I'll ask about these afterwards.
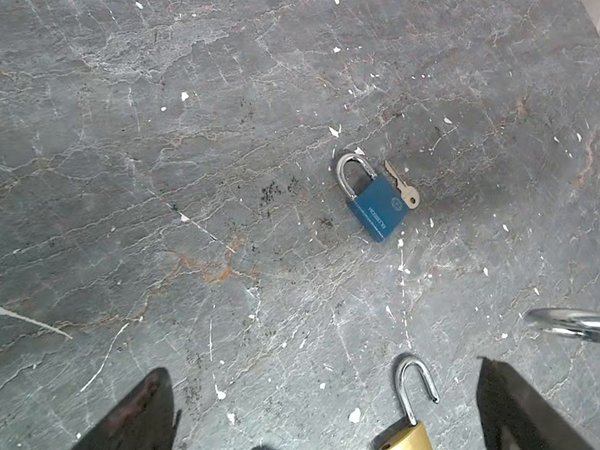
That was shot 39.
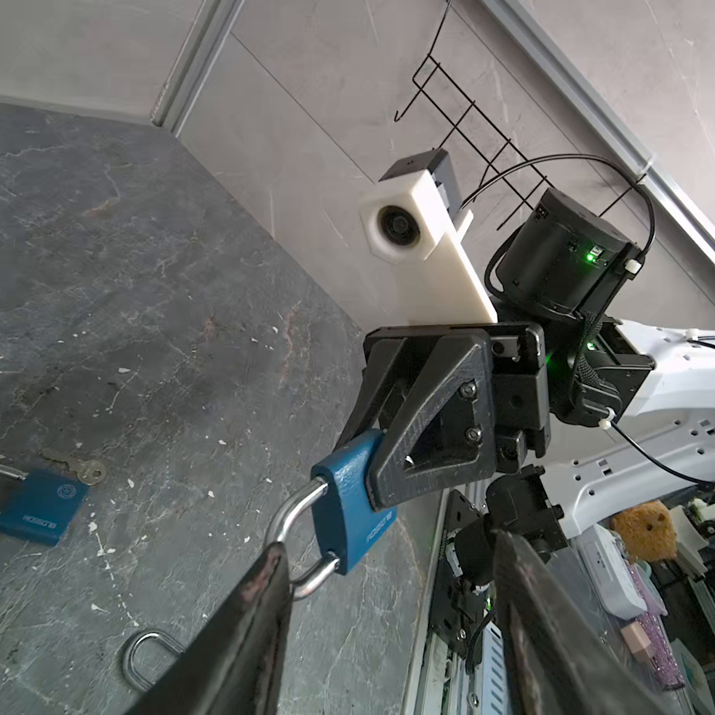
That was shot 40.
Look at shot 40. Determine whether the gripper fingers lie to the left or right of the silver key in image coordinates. right
